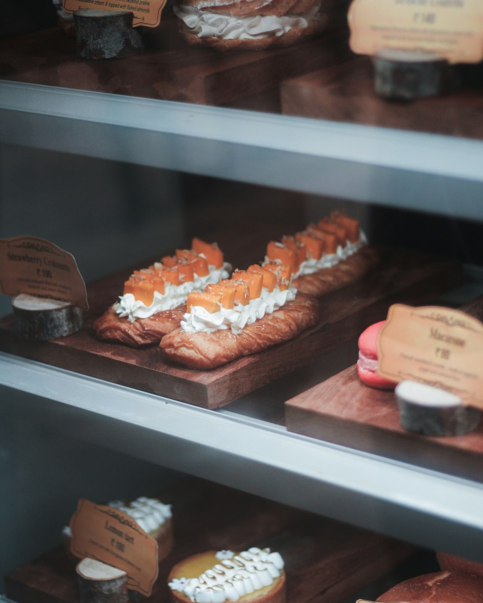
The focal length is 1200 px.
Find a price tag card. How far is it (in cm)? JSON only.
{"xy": [115, 543], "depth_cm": 92.5}
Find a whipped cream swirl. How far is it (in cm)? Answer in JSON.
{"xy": [168, 295], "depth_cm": 93.0}
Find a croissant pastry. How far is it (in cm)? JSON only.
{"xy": [244, 339], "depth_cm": 86.2}
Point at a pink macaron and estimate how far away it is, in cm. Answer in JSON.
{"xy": [371, 359], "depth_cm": 79.2}
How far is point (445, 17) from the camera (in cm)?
67.1
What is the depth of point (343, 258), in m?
1.016
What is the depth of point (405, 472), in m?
0.725
